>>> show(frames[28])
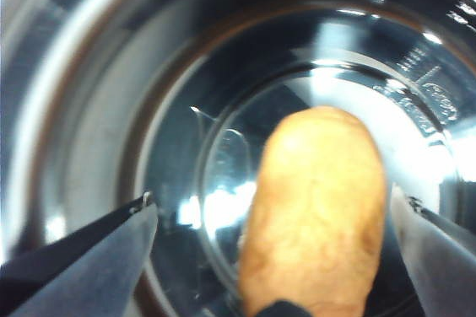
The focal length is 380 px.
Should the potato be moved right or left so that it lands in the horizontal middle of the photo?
left
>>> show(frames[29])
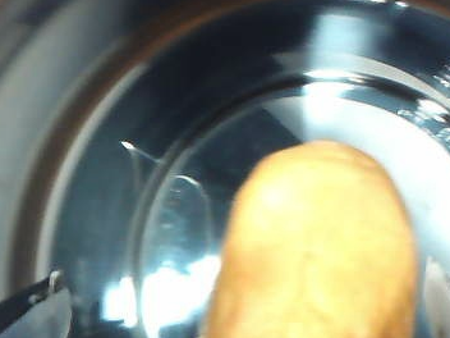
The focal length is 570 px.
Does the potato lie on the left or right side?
right
